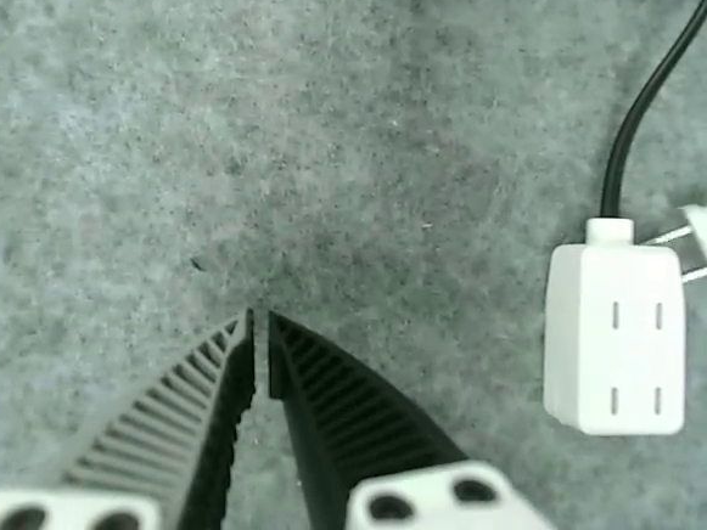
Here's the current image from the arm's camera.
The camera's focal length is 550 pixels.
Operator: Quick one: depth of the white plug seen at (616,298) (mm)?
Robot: 141 millimetres.
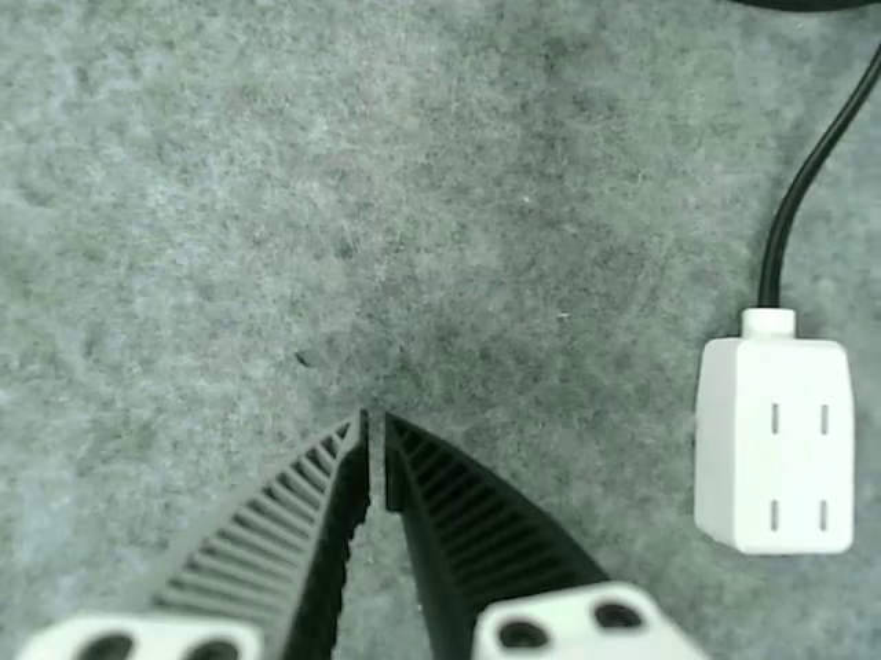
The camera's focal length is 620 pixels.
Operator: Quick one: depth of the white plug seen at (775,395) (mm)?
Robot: 141 millimetres.
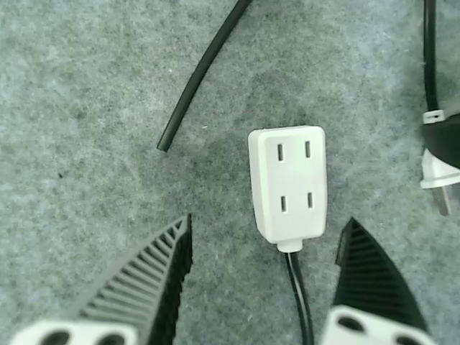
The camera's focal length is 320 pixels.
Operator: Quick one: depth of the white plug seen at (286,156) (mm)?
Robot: 133 millimetres.
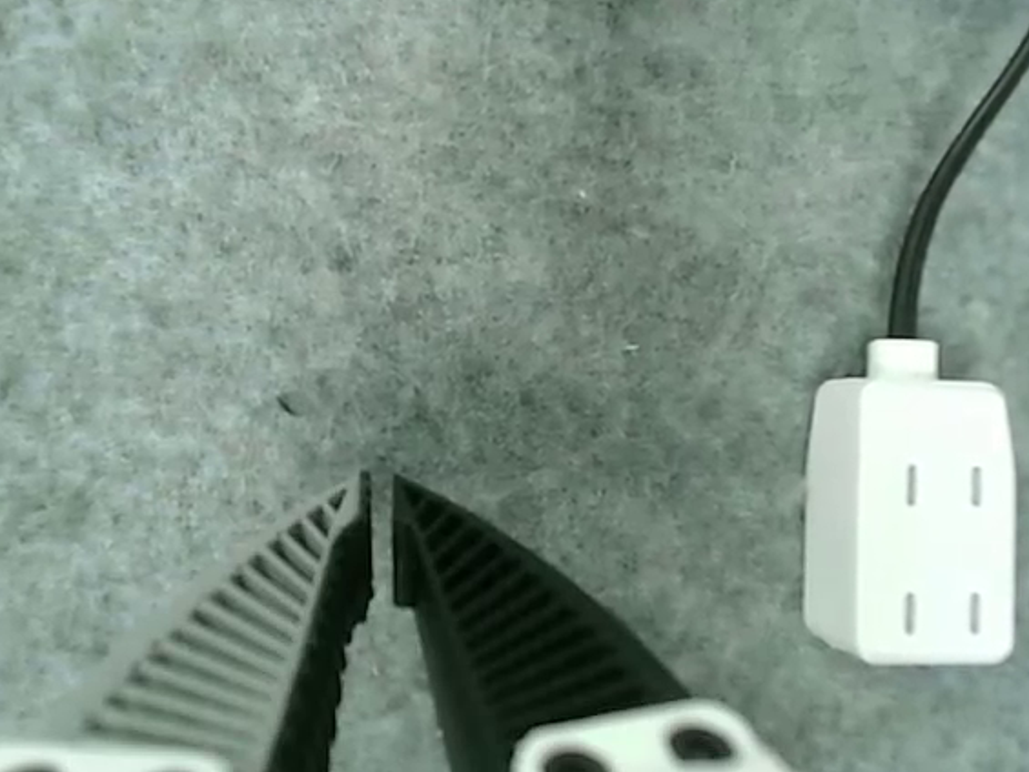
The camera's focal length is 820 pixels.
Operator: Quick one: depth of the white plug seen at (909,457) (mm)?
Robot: 141 millimetres.
